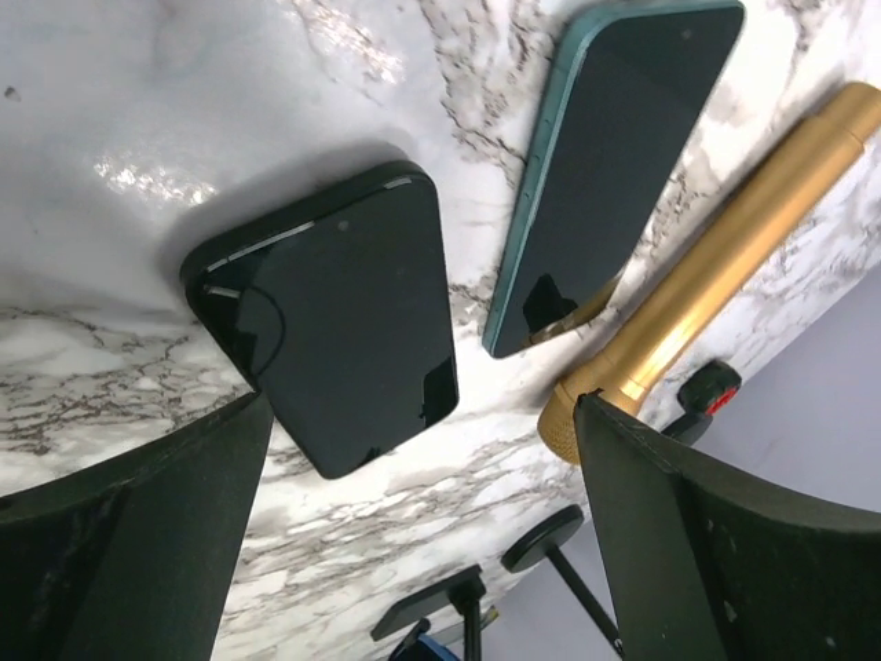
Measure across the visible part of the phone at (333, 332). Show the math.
Actual span ~ 7.1 cm
Edge pixels: (242, 373), (446, 282)
Apparent span = sqrt((446 - 242)**2 + (373 - 282)**2) = 223 px
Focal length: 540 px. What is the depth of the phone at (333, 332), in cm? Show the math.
Depth = focal length * actual span / apparent span = 540 * 7.1 / 223 = 17.2 cm
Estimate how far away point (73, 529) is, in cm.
7.1
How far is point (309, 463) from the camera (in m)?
0.235
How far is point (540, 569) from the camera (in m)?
0.840
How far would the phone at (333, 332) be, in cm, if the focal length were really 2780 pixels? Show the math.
Depth = focal length * actual span / apparent span = 2780 * 7.1 / 223 = 88.5 cm
